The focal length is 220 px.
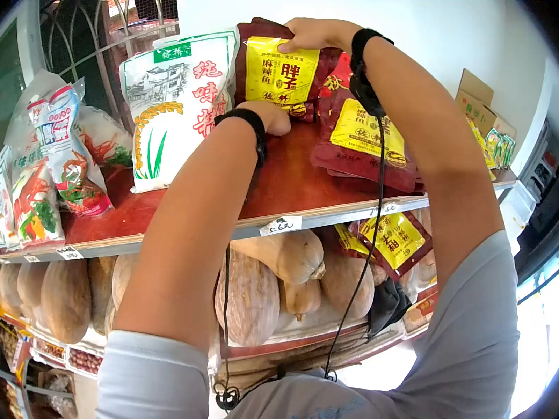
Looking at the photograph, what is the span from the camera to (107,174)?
326 mm

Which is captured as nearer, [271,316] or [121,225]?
[121,225]

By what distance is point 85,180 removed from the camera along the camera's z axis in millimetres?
211

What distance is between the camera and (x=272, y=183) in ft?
1.046

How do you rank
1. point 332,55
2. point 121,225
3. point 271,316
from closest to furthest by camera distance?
point 121,225 → point 332,55 → point 271,316

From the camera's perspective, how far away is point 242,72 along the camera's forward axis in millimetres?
345

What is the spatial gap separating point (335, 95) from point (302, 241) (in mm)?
318

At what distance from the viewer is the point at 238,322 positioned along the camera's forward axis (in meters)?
0.397

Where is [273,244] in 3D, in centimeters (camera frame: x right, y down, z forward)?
(-1.1, 6.7, 41.1)

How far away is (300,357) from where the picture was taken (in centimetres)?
68.2

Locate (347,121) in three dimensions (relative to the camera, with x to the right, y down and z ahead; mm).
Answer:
(121, -155, 342)

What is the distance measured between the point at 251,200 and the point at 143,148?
175 millimetres

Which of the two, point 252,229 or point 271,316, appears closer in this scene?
point 252,229

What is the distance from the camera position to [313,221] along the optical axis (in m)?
0.308

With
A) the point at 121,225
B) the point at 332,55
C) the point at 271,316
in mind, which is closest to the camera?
the point at 121,225

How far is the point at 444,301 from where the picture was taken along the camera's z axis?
0.140 meters

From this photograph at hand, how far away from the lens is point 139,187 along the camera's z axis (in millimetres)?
279

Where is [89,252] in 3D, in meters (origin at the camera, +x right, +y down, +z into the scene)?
(-0.305, 0.067, 0.240)

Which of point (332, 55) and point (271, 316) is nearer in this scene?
point (332, 55)

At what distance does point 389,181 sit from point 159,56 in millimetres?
407

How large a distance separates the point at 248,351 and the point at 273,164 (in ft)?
1.551

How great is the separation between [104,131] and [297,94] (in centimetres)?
35.2

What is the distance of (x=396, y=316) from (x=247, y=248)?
0.462m
